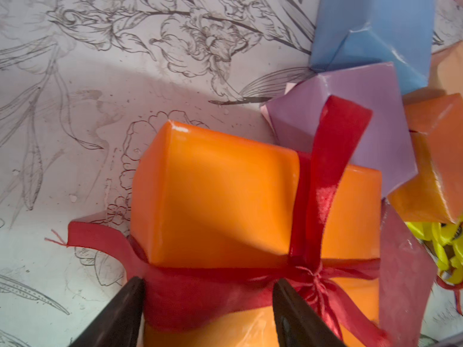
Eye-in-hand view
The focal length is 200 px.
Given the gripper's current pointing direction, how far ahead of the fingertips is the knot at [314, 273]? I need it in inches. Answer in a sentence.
Depth-wise, along the approach, the knot at [314, 273] lies in front of the fingers by 0.5 in.

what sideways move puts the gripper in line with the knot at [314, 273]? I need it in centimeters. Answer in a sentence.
The left-right offset of the knot at [314, 273] with respect to the end effector is 5.7 cm to the right.

